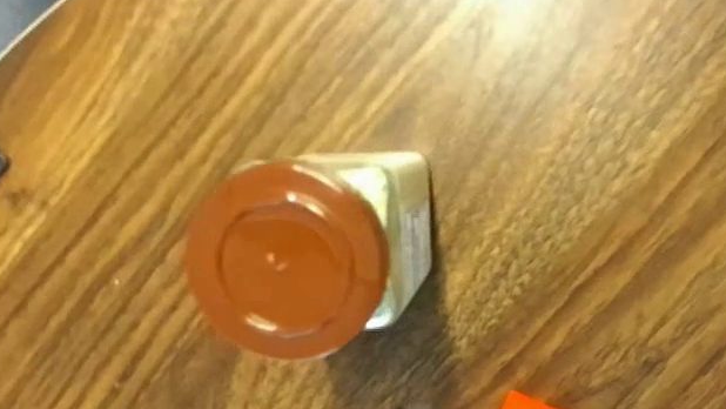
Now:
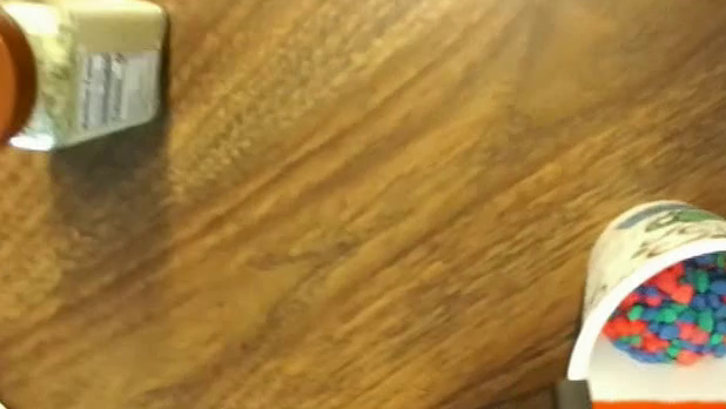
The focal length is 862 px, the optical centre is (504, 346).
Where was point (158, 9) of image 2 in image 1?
[421, 158]
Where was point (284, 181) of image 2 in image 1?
[573, 309]
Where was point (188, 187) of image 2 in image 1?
[471, 339]
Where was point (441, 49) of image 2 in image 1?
[724, 126]
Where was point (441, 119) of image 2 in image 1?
out of view
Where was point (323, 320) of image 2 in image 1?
out of view
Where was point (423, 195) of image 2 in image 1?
out of view
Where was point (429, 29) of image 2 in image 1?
[707, 108]
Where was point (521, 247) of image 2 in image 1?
out of view
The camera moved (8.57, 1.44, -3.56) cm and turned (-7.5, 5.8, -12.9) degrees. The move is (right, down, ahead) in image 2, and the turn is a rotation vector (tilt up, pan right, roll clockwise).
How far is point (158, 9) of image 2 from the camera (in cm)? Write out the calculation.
Same point in image 1: (421, 158)
Lens distortion: small
Corrected for the turn = (421, 158) rotated by (7.5, -5.8, 12.9) degrees = (387, 8)
Disparity in x = 387 - 158 = 229 px
Pixels from centre = 387 - 504 = -117 px
Depth = (focal length · move right - pixels from centre · move ahead) / disparity = (862 · 8.57 - (-117) · (-3.56)) / 229 = (7387.34 - 416.52) / 229 = 6970.82 / 229 = 30.4 cm
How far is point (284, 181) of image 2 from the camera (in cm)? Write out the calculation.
Same point in image 1: (573, 309)
Lens distortion: small
Corrected for the turn = (573, 309) rotated by (7.5, -5.8, 12.9) degrees = (506, 203)
Disparity in x = 506 - 284 = 222 px
Pixels from centre = 506 - 504 = 2 px
Depth = (focal length · move right - pixels from centre · move ahead) / disparity = (862 · 8.57 - 2 · (-3.56)) / 222 = (7387.34 - (-7.12)) / 222 = 7394.46 / 222 = 33.3 cm
